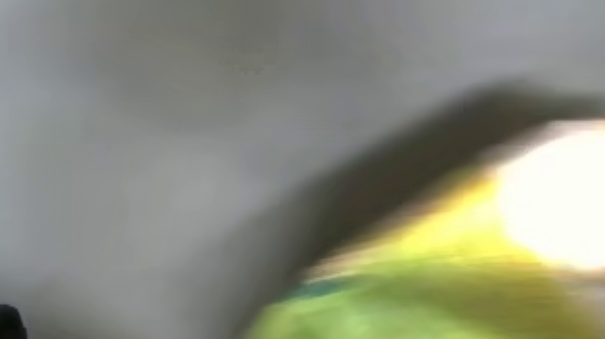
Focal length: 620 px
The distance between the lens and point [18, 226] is 0.166 meters.
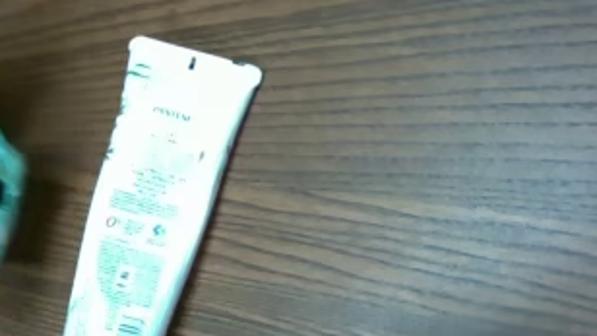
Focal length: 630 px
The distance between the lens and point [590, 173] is 0.301 meters.
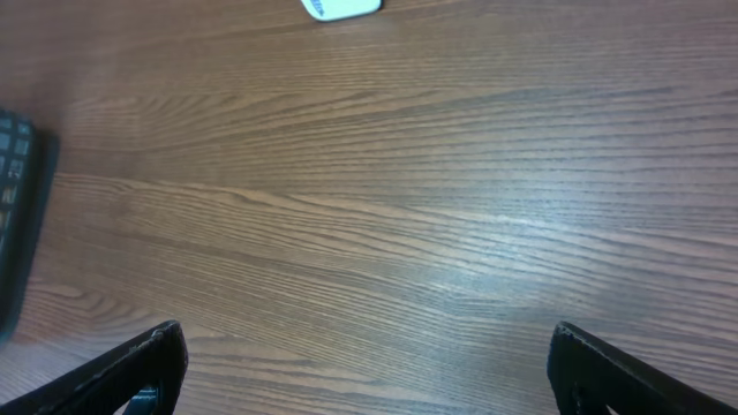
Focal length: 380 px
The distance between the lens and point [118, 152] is 0.539 meters.
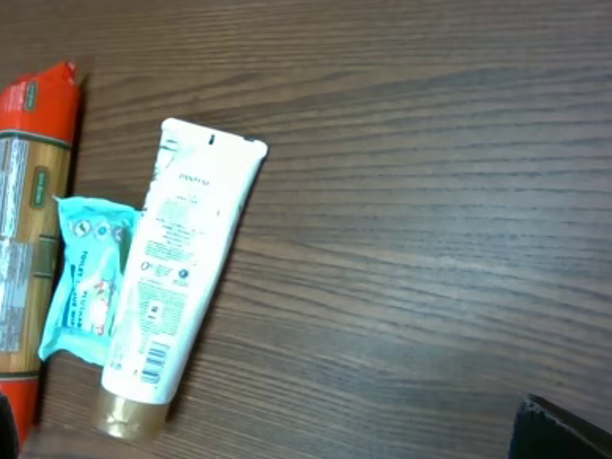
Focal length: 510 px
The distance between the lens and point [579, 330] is 0.289 meters.
